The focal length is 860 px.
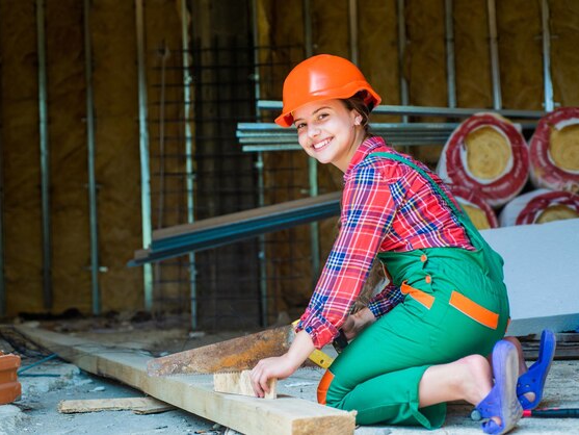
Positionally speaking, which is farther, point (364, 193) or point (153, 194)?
point (153, 194)

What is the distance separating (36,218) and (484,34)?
451 cm

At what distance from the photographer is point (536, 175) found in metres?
5.55

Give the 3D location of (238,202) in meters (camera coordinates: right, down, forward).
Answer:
(-0.44, -0.13, 7.48)

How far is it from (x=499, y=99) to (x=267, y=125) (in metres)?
2.81

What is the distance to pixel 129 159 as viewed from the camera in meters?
8.11

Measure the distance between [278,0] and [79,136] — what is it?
7.41 feet

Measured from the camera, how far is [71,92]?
8.13 metres

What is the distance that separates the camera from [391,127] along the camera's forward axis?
6.22 metres

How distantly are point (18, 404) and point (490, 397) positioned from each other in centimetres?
230

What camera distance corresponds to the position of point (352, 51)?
7.96 metres

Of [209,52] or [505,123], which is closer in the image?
[505,123]

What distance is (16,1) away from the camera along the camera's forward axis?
8111 millimetres

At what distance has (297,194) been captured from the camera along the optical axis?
792 centimetres

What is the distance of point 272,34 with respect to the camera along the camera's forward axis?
7.93 m

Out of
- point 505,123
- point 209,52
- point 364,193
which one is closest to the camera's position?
point 364,193

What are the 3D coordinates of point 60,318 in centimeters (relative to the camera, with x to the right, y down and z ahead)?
(-213, 94, 803)

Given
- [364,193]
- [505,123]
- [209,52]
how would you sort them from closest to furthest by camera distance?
1. [364,193]
2. [505,123]
3. [209,52]

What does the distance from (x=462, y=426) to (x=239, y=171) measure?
529cm

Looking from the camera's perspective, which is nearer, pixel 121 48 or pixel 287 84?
pixel 287 84

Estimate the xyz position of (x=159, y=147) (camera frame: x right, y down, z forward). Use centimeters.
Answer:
(-121, -66, 805)

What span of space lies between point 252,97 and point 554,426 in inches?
219

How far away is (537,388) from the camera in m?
2.42
